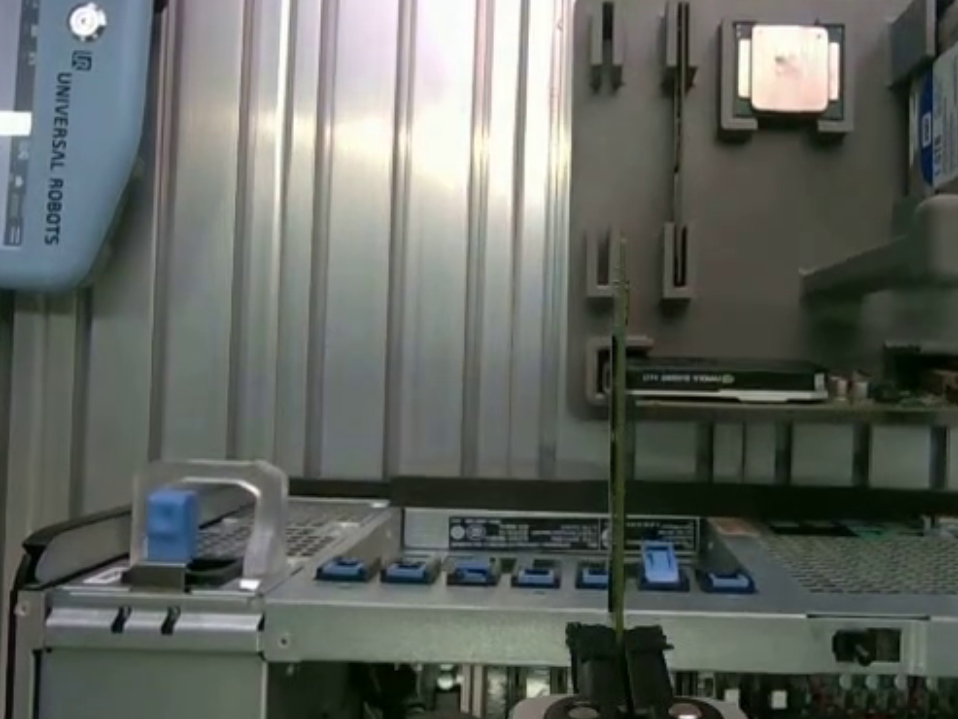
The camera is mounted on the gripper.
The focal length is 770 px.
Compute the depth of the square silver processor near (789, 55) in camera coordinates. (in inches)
14.6 in
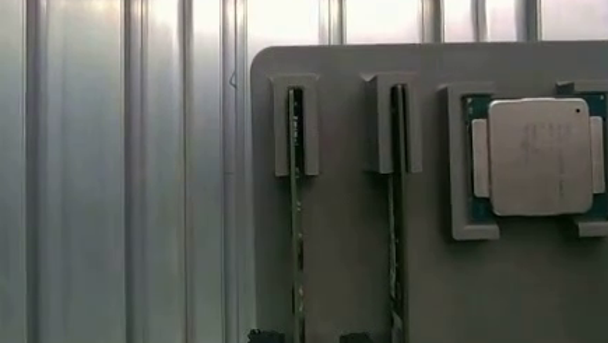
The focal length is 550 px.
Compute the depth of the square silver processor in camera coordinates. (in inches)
7.9 in
